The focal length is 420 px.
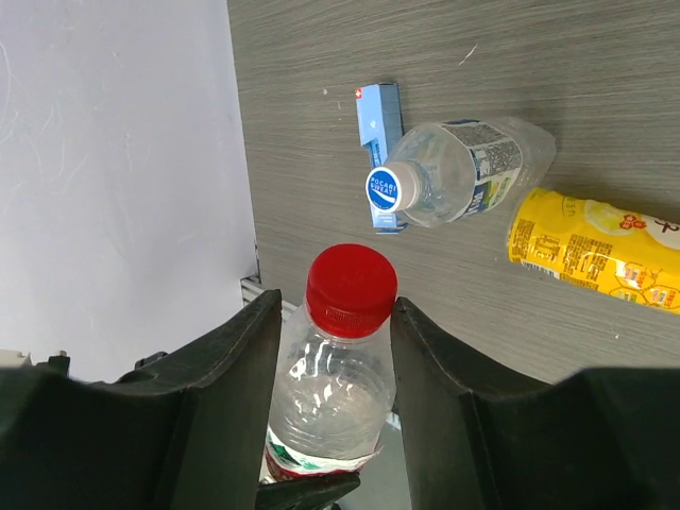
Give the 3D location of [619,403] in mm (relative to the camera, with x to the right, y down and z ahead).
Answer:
(22, 12, 33)

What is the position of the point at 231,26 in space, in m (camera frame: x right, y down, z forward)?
(-0.176, -0.364, 0.658)

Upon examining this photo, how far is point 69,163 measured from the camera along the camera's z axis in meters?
0.61

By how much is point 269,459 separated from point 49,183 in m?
0.58

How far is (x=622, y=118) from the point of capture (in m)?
0.32

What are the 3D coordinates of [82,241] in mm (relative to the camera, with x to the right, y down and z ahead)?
(-408, -20, 649)

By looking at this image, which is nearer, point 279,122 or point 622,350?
point 622,350

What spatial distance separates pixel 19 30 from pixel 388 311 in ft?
2.19

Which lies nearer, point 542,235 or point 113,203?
point 542,235

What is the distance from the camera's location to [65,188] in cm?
61.6

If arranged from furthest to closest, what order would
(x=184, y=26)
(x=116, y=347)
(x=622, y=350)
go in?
(x=116, y=347) → (x=184, y=26) → (x=622, y=350)

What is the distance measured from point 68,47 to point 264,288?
1.590ft

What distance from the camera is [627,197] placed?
0.33m

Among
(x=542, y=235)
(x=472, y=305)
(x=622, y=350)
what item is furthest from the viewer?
(x=472, y=305)

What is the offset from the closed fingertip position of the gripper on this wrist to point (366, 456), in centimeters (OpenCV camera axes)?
(1.5, 8.3, 5.8)

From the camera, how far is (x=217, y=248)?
32.15 inches

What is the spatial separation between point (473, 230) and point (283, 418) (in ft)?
1.04

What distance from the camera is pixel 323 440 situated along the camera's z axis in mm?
193

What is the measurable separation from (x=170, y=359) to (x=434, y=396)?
5.4 centimetres

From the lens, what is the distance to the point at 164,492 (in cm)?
6.1

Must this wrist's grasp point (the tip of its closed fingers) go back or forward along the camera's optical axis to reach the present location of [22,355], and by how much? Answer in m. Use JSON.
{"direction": "forward", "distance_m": 0.041}

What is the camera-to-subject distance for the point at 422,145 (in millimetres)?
267

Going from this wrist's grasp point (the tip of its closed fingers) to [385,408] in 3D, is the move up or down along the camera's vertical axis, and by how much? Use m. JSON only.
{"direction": "down", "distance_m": 0.053}

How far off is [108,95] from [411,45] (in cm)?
46.9

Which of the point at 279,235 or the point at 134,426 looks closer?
the point at 134,426

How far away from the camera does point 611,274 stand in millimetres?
299

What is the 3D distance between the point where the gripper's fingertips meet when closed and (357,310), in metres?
0.01
